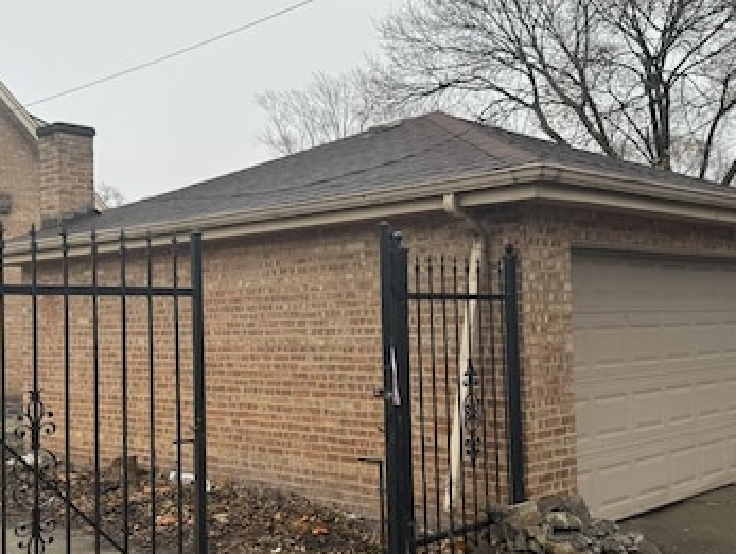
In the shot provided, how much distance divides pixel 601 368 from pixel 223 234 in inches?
131

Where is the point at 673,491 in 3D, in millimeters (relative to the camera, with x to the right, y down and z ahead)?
(2655, 1868, 8303)

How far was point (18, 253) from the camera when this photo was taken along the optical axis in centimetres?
1051

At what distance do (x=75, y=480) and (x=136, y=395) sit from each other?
1.08 meters

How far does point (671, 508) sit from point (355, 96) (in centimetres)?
3095

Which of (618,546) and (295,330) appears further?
(295,330)

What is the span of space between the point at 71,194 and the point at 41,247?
2.86m

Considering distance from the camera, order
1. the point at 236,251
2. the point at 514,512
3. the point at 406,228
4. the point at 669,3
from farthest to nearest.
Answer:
the point at 669,3 → the point at 236,251 → the point at 406,228 → the point at 514,512

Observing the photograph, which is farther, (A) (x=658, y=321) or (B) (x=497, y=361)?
(A) (x=658, y=321)

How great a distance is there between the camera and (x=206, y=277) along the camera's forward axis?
8.70 meters

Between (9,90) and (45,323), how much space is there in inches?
410

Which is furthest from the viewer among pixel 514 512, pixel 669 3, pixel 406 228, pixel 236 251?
pixel 669 3

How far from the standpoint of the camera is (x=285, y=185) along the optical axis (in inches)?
354

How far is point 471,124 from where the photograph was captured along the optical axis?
9.60 metres

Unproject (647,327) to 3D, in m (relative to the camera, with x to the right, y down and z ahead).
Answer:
(2.34, 0.43, 7.99)

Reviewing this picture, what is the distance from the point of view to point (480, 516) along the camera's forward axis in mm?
6377

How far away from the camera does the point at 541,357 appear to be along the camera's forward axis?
652 cm

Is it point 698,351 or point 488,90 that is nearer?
point 698,351

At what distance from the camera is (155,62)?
760 inches

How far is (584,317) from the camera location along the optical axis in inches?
285

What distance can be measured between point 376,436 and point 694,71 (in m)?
20.2

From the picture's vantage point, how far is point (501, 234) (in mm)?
6585

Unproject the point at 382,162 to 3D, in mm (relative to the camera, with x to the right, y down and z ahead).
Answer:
(130, -1036, 8568)
